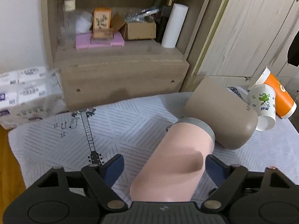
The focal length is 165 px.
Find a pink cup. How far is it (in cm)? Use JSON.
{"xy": [174, 161], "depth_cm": 14.6}
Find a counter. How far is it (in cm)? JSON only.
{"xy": [50, 141], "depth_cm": 17.4}
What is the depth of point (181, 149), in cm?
15.4
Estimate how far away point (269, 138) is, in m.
0.291
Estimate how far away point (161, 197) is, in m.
0.124
